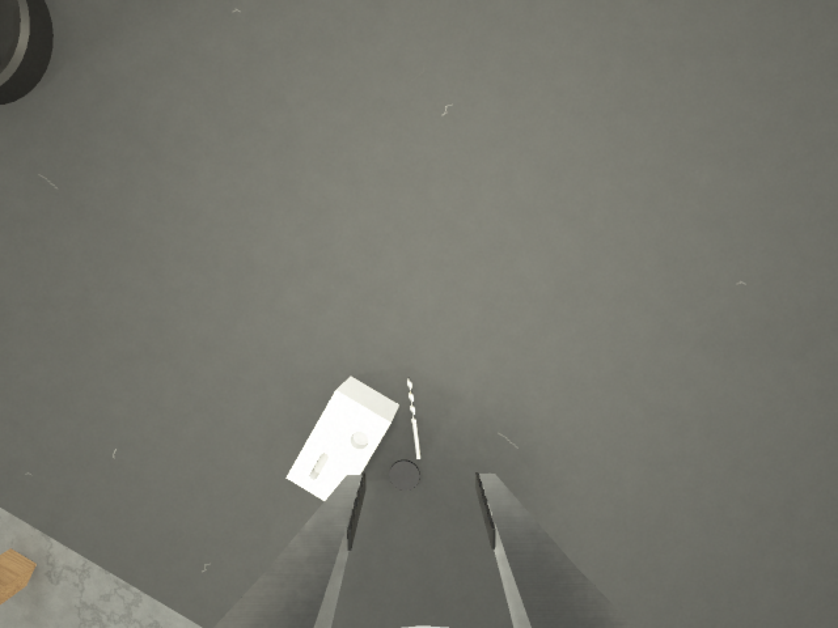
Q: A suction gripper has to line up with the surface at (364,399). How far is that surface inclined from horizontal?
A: ~89°.
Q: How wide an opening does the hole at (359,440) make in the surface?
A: ~1.1 centimeters.
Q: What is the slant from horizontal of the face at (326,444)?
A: ~0°.
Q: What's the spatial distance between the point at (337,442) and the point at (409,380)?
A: ~6.0 centimeters.
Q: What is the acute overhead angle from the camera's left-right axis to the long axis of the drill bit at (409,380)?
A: ~83°.
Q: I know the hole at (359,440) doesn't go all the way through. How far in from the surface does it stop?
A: ~0.7 centimeters.
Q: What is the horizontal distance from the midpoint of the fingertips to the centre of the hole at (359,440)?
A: ~5.1 centimeters.
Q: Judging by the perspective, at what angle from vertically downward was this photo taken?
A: ~8°.
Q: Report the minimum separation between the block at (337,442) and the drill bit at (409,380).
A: ~0.7 centimeters.
